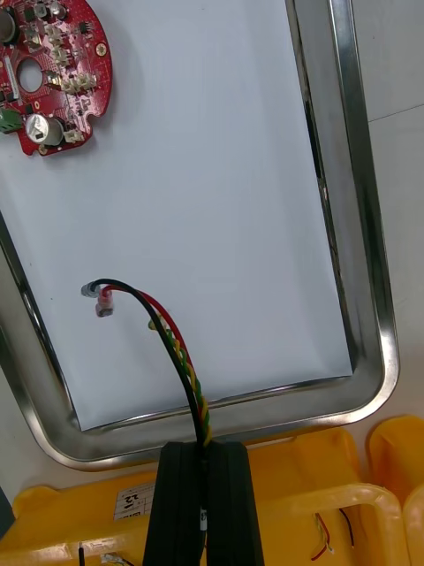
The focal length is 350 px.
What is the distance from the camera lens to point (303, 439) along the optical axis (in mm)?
272

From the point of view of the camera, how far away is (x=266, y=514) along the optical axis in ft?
0.705

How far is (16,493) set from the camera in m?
0.304

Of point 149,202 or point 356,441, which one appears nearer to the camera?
point 149,202

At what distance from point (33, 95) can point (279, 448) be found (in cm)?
30.1

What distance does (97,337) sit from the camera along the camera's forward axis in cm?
25.7

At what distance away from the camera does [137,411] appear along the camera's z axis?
0.891 ft

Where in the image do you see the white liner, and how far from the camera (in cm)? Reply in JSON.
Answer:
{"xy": [222, 176], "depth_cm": 22.5}

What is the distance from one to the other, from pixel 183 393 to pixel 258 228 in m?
0.135

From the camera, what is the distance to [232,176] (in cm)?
22.5

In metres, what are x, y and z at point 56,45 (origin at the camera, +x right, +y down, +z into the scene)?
(-0.084, -0.135, 0.196)

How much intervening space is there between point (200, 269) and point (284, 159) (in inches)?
3.54

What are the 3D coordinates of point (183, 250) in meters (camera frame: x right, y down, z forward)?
(-0.014, -0.022, 0.238)

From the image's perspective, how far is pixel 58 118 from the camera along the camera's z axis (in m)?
0.208

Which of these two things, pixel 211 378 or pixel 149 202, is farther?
pixel 211 378

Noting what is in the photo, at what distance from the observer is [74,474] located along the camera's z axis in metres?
0.296

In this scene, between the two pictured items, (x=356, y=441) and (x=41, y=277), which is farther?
(x=356, y=441)

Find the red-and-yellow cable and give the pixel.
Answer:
(181, 355)

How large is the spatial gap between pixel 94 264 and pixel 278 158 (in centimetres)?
14.2
